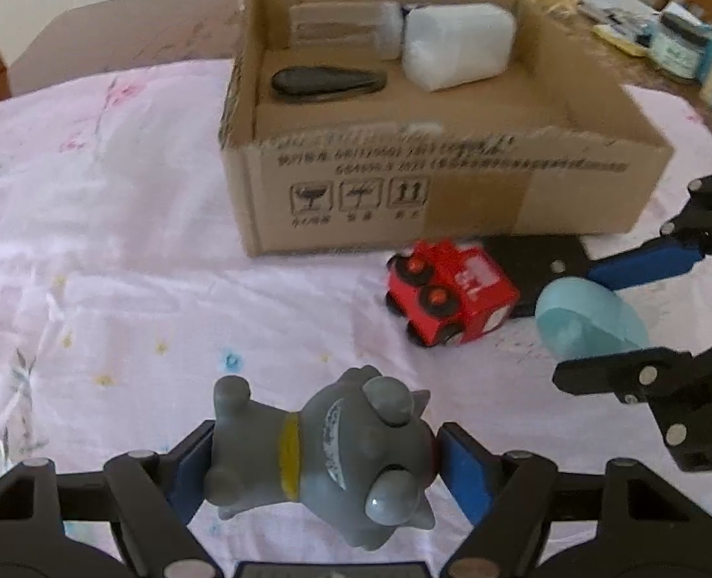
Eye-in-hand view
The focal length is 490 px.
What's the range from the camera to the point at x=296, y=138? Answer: 20.4 cm
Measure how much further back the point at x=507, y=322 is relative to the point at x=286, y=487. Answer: 12.5 cm
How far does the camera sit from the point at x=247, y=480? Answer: 11.8 cm
